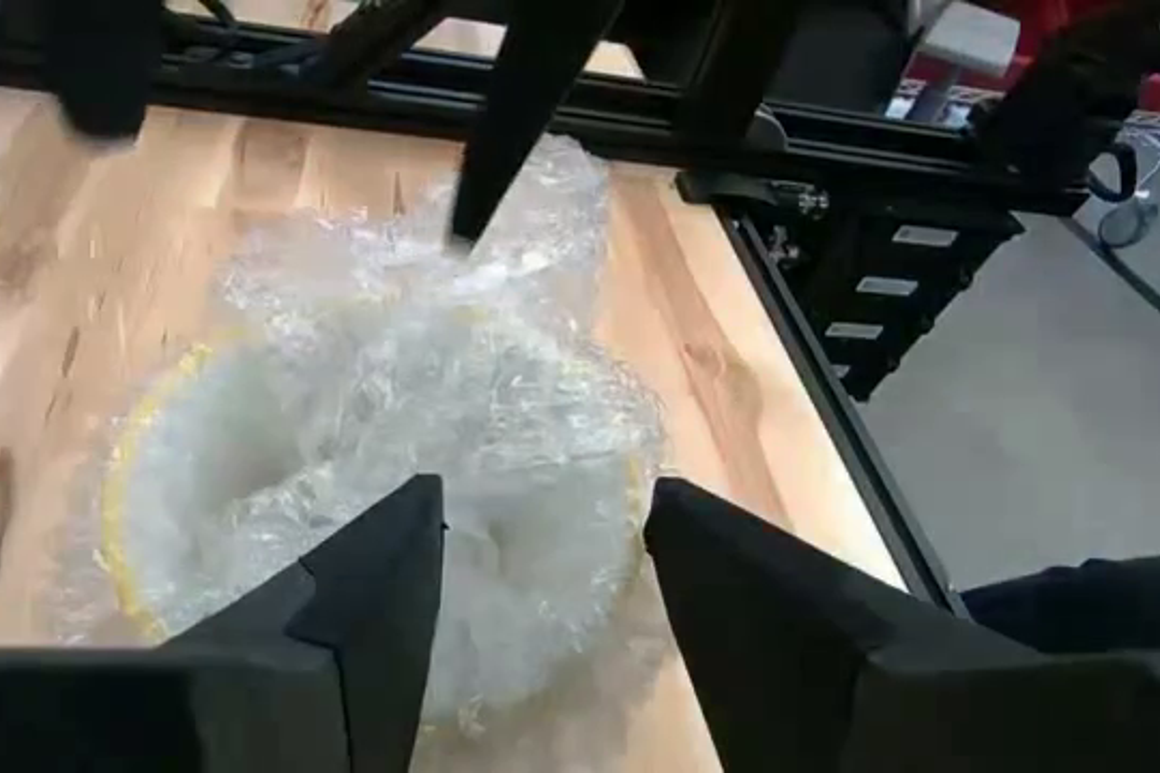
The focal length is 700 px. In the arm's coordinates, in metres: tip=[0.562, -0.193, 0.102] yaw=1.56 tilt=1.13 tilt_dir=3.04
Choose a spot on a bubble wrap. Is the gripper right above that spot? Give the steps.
Bubble wrap: at (413, 363)
Where the gripper would land: (544, 546)
Gap right in the picture ≈ -0.025 m
Gap up in the picture ≈ 0.029 m
Picture right, in the arm's axes = (cos(yaw), sin(yaw)) = (cos(1.56), sin(1.56)) = (0.011, 1.000)
Picture up, in the arm's axes = (-sin(yaw), cos(yaw)) = (-1.000, 0.011)
Move = gap right × picture right + gap up × picture up = -0.025 × (0.011, 1.000) + 0.029 × (-1.000, 0.011) = (-0.029, -0.025) m
Goal = tip + move = (0.562, -0.193) + (-0.029, -0.025) = (0.533, -0.218) m
Length of the move = √((-0.029)² + (-0.025)²) = 0.038 m
Lined up (within 0.02 m)? 0.038 ≥ 0.02, so no
